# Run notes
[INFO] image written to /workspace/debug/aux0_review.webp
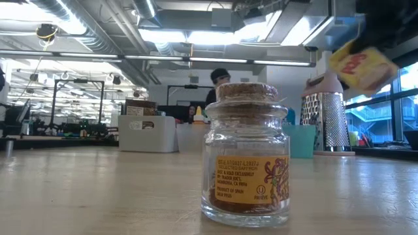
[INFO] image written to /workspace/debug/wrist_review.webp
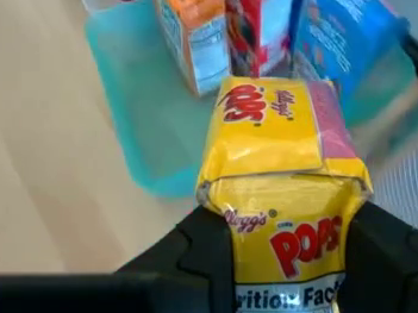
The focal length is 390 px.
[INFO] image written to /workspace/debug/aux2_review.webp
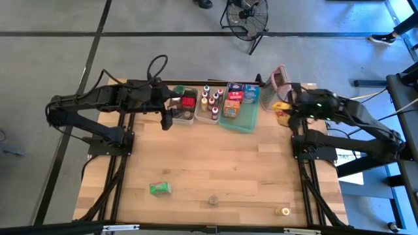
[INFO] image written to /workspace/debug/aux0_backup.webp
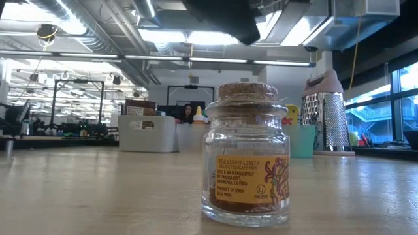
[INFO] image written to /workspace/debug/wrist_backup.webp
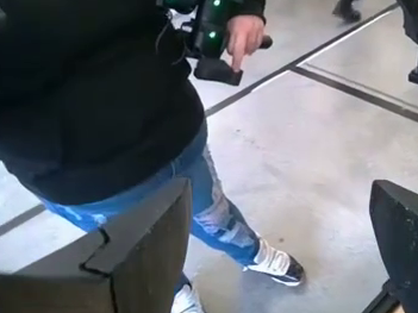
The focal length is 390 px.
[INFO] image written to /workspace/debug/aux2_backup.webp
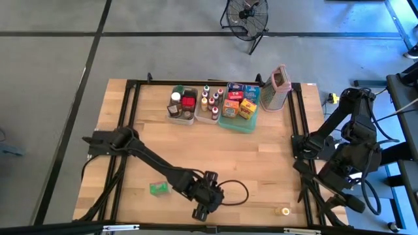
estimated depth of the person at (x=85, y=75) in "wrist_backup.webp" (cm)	54.3
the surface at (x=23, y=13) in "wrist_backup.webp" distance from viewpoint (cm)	45.9
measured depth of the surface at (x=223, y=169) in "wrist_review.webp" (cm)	8.5
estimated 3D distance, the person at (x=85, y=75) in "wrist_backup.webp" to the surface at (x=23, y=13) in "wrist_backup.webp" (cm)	11.0
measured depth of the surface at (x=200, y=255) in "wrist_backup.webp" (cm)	164.6
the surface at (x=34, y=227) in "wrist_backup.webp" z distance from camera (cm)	195.7
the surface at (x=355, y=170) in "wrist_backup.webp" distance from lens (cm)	179.7
